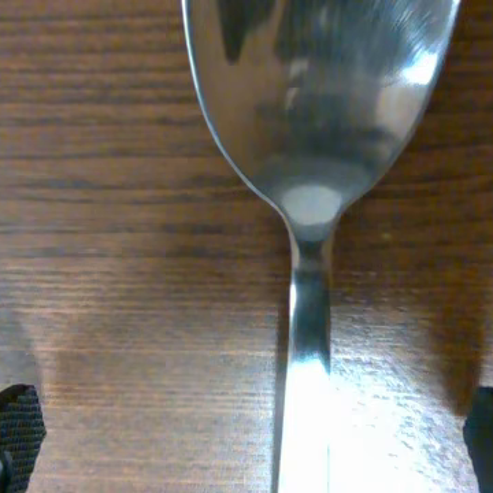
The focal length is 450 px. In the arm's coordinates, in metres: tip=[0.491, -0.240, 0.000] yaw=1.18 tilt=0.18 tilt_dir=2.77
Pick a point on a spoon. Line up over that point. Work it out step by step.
Spoon: pixel (315, 69)
Going straight down, the gripper lands at: (248, 396)
Offset right in the image ≈ 0.011 m
Offset up in the image ≈ 0.066 m
Image right, in the arm's axes = (cos(yaw), sin(yaw)) = (cos(1.18), sin(1.18)) = (0.381, 0.925)
Image up, in the arm's axes = (-sin(yaw), cos(yaw)) = (-0.925, 0.381)
Move = offset right * image right + offset up * image up = 0.011 * (0.381, 0.925) + 0.066 * (-0.925, 0.381) = (-0.057, 0.035) m
New position = tip + move = (0.491, -0.240) + (-0.057, 0.035) = (0.434, -0.205) m
Length of the move = sqrt((-0.057)^2 + 0.035^2) = 0.067 m
Already lined up (within 0.02 m)? 0.067 >= 0.02, so no
